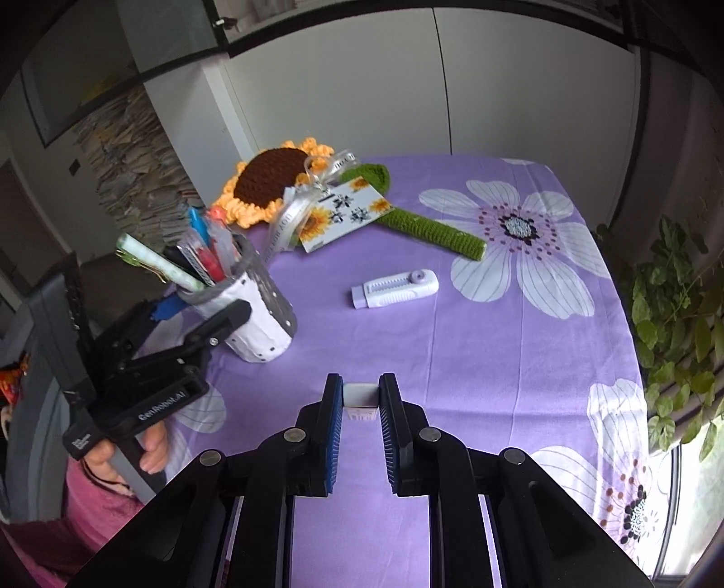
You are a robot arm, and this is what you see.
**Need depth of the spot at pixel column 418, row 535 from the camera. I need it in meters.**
~0.136 m

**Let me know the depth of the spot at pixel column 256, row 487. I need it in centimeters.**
~5.5 cm

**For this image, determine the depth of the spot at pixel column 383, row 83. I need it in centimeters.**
~47.3 cm

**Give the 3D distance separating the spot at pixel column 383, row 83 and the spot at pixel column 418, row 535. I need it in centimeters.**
~73.5 cm

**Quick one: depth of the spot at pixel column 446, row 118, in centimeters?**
~51.5 cm

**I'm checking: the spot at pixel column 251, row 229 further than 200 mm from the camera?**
Yes

